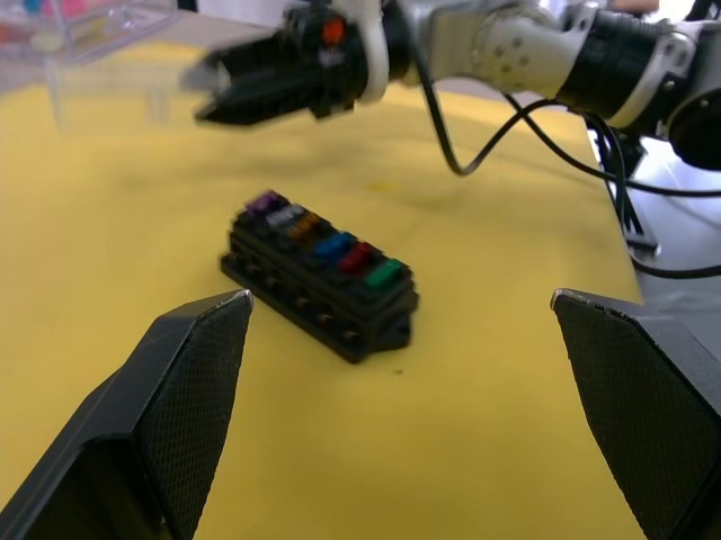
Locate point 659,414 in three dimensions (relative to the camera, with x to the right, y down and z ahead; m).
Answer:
(0.046, 0.022, 0.066)

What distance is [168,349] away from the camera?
69 millimetres

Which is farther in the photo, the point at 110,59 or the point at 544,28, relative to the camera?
the point at 110,59

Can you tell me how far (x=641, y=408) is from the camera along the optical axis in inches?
2.77

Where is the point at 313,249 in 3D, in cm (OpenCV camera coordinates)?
(-2.1, -0.9, 20.8)

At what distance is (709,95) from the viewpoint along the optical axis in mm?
247

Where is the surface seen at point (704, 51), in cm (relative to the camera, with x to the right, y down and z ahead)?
(20.3, -12.8, 25.6)

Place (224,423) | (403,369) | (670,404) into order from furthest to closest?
(403,369)
(224,423)
(670,404)

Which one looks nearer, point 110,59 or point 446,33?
point 446,33

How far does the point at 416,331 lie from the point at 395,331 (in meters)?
0.02

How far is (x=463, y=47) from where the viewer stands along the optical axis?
288 millimetres

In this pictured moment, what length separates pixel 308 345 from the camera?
199 millimetres

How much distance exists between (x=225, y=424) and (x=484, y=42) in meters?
0.28

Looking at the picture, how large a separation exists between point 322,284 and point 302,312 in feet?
0.06

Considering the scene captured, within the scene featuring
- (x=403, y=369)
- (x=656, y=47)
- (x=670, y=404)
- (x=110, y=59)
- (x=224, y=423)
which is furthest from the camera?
(x=110, y=59)

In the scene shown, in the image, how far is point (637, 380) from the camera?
2.81 inches

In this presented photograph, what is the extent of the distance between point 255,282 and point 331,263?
0.138ft

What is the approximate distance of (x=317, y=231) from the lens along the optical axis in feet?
0.71

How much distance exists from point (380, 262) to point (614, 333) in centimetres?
13.1

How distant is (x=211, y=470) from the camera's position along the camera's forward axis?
3.06 inches

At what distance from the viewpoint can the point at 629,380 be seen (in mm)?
73

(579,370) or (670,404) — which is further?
(579,370)

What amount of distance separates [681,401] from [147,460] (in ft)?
0.24
